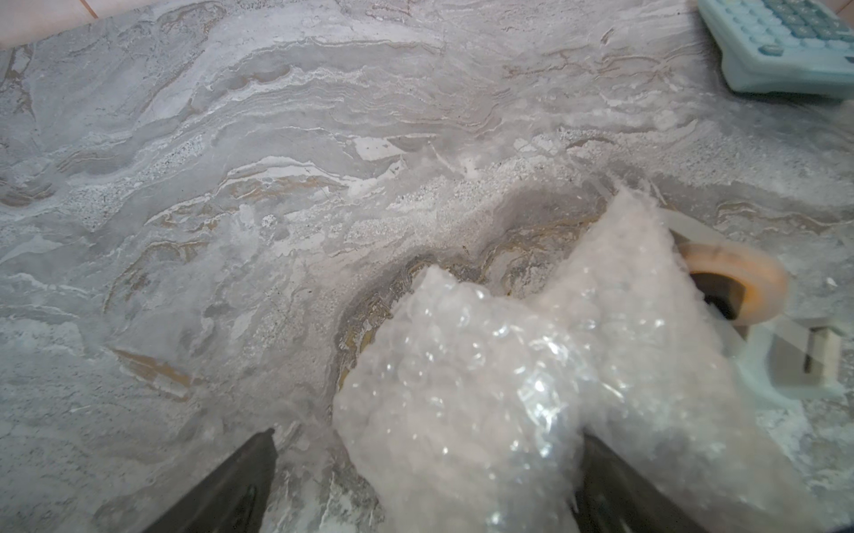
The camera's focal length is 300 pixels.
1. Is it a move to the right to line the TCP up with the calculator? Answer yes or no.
Yes.
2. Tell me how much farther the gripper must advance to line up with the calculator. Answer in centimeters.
22.4
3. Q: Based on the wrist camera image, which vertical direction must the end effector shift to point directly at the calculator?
up
